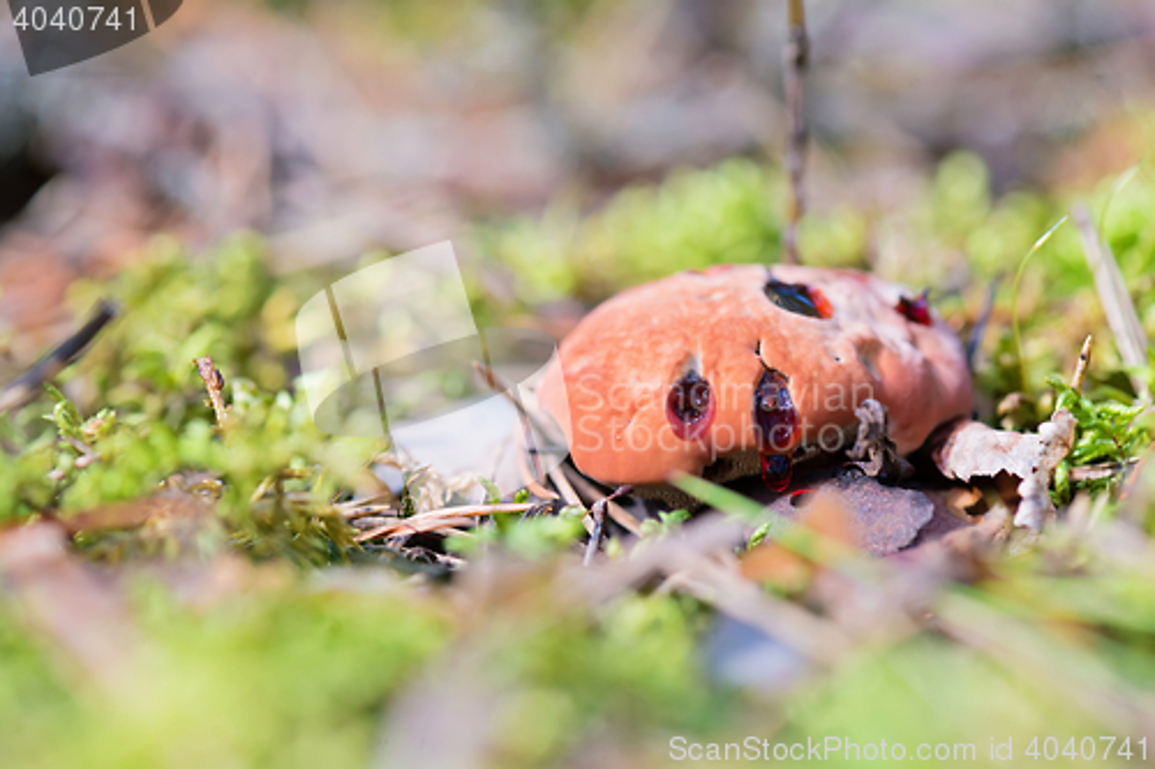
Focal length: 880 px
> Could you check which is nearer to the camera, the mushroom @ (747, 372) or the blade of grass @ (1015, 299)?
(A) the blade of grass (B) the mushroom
B
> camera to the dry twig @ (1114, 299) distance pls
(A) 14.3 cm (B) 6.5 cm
A
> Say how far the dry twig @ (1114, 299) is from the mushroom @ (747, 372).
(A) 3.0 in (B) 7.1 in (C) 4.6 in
A
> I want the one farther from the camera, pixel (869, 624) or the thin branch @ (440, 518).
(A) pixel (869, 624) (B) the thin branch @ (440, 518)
B
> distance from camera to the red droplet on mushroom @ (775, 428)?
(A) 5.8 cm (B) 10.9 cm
B
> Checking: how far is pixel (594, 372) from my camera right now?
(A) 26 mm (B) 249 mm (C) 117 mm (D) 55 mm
C
